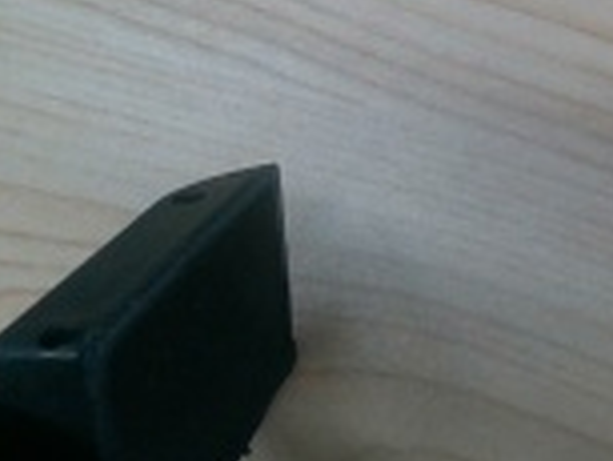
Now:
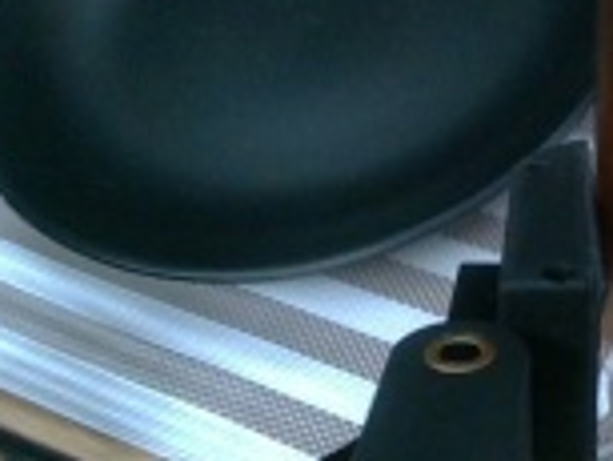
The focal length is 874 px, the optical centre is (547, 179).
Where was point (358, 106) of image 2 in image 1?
out of view
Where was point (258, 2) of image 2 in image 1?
out of view
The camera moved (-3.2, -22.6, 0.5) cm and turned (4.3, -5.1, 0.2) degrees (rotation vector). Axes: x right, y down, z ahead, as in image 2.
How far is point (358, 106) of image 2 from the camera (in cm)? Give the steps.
Match in image 1: out of view, so can't triangulate
Depth ~ 26.5 cm
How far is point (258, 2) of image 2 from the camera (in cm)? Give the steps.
Match in image 1: out of view, so can't triangulate
Depth ~ 29.2 cm
